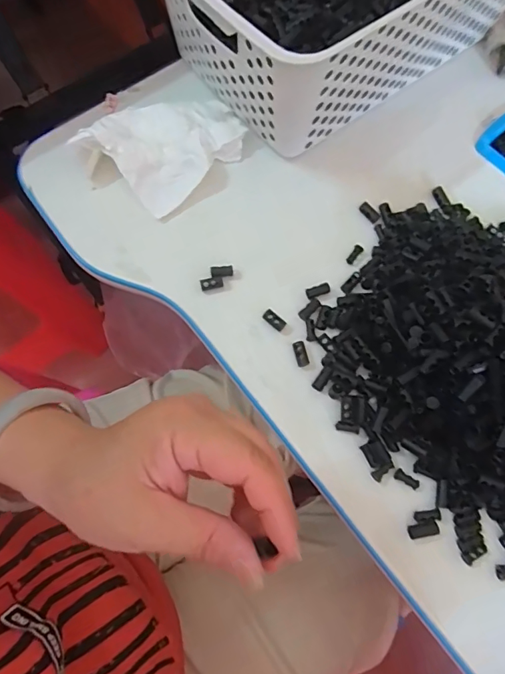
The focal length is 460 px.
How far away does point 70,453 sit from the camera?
215 mm

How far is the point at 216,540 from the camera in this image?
0.650 ft

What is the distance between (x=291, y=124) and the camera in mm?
370

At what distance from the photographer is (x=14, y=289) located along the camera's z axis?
66.7 cm

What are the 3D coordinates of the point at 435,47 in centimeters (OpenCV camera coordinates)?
(15.3, -24.4, 38.6)

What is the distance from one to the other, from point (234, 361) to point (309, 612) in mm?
231

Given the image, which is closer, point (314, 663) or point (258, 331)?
point (258, 331)

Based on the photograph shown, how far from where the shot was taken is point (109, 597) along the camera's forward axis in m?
0.297

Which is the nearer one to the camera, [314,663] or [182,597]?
[314,663]

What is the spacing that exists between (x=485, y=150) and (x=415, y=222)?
0.403 feet

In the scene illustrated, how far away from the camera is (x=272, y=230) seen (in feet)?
1.254

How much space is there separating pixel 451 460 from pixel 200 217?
26.2 centimetres

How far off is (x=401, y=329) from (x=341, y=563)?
0.751 feet

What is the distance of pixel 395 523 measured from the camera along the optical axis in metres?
0.309

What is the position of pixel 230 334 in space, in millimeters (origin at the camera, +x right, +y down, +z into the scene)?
(-18, -3, 355)

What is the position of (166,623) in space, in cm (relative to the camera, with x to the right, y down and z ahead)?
(-5.8, 19.0, 31.3)

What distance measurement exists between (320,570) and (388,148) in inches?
14.87

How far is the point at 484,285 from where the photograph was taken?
0.316 meters

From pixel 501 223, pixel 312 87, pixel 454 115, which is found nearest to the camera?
pixel 312 87

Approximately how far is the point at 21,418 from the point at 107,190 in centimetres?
23.3

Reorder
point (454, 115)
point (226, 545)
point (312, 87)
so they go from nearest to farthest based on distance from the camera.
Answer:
point (226, 545)
point (312, 87)
point (454, 115)

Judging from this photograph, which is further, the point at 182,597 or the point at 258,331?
the point at 182,597

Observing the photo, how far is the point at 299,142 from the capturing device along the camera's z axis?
1.280 feet
